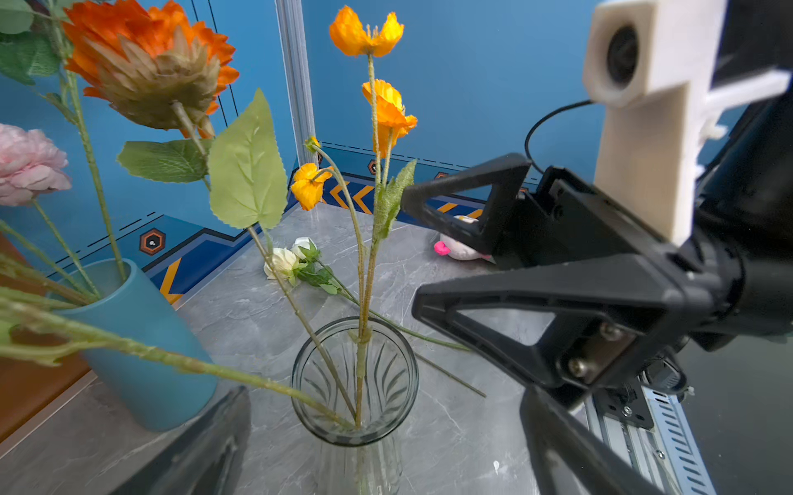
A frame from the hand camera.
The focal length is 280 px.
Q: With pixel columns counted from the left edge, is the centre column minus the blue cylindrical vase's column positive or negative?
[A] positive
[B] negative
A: [A] positive
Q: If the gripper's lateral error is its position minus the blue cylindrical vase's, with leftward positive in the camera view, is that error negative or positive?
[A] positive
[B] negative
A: [B] negative
